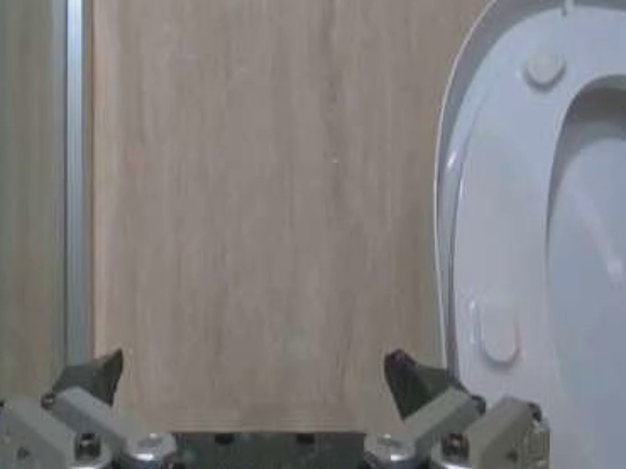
Query: Please report the distance between the lens and the point at (186, 305).
A. 1.354 meters
B. 0.774 meters
C. 0.442 meters
D. 2.370 meters
Result: B. 0.774 meters
Query: How far away from the viewer does the point at (320, 275) sit?
A. 0.799 meters
B. 0.308 meters
C. 1.287 meters
D. 0.496 meters
Result: A. 0.799 meters
Query: Would you say the point at (349, 300) is behind the point at (510, 46), depth-wise, from the camera's view?
A. Yes
B. No
Result: A. Yes
Query: Which is closer to the camera if you compare the point at (0, 244) and the point at (300, 308)?
A. the point at (0, 244)
B. the point at (300, 308)
Result: A. the point at (0, 244)
Query: Looking at this photo, what's the depth of the point at (511, 320)?
A. 0.481 meters
B. 0.227 meters
C. 1.019 meters
D. 0.107 meters
Result: A. 0.481 meters
Query: Let me check the distance from the point at (186, 305) to the point at (510, 46).
A. 0.189 meters
B. 0.300 meters
C. 0.477 meters
D. 0.756 meters
Result: C. 0.477 meters
Query: Based on this photo, what's the distance between the point at (0, 244) and the point at (300, 308)?
A. 0.725 meters
B. 0.402 meters
Result: B. 0.402 meters
